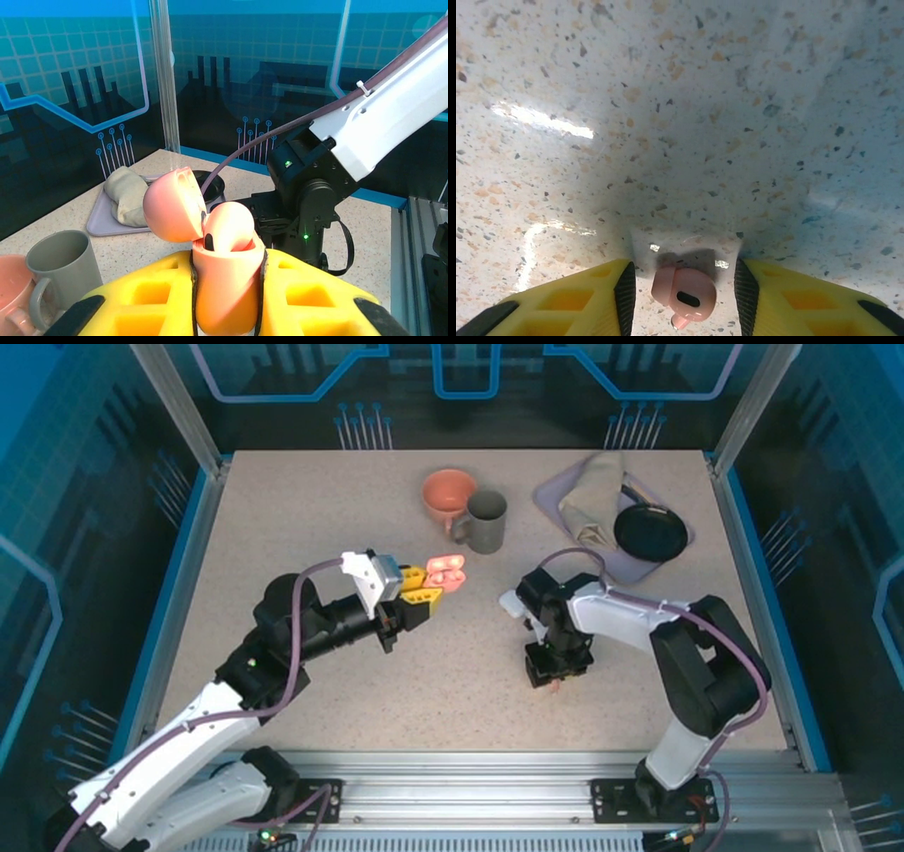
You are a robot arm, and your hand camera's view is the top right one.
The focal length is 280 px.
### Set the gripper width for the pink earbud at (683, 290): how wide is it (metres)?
0.016

